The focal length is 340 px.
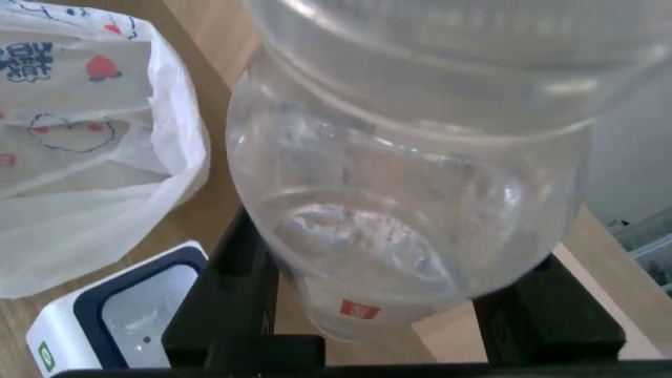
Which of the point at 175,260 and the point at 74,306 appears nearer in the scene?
the point at 74,306

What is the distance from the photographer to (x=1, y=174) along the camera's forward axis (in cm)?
28.8

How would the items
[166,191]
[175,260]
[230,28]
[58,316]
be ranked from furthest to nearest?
[230,28] → [166,191] → [175,260] → [58,316]

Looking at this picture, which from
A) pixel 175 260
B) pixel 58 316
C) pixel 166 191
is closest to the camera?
pixel 58 316

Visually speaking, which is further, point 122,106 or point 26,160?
point 122,106

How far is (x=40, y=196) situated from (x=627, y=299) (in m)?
0.47

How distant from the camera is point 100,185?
1.090 feet

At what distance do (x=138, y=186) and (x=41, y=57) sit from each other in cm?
14.3

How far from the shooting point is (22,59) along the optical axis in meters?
0.31

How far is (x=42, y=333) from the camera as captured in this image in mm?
215

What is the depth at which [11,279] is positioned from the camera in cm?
21.6

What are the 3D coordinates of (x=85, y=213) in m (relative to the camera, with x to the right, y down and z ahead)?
(-0.223, 0.026, 0.303)

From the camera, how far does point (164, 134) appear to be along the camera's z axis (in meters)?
0.38

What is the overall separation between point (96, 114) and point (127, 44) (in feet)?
0.27

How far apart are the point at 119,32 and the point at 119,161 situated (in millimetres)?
128

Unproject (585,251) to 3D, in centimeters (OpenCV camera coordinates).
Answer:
(19.2, 5.1, 26.4)

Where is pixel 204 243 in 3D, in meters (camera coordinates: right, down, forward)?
(-0.142, 0.062, 0.368)

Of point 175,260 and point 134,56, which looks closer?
point 175,260

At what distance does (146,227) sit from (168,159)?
10.4cm

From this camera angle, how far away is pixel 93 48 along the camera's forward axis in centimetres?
33.5

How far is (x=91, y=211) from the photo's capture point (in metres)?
0.31

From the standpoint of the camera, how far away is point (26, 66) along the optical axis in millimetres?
311

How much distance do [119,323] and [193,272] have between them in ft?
0.20
